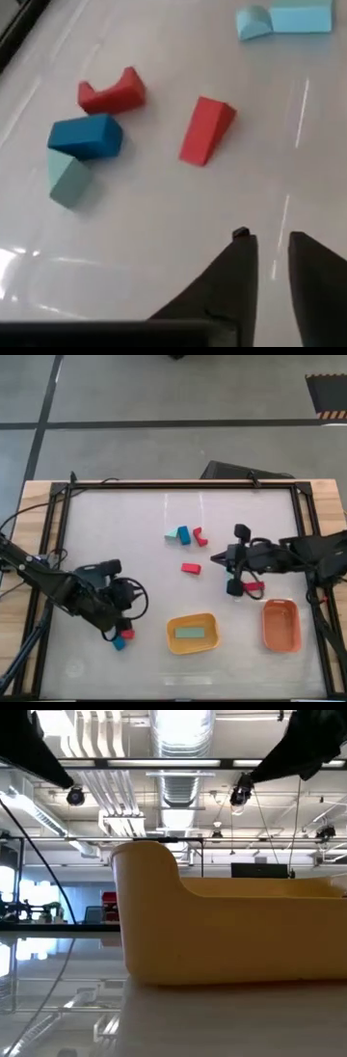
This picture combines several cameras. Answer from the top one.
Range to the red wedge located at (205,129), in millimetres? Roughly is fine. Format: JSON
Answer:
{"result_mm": 315}
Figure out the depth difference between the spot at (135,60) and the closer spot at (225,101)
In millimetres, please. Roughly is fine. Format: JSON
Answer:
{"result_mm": 83}
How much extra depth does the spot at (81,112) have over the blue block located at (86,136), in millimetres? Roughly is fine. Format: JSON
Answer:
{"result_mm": 66}
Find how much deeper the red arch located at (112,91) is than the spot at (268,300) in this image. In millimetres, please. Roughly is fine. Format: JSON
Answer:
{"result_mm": 136}
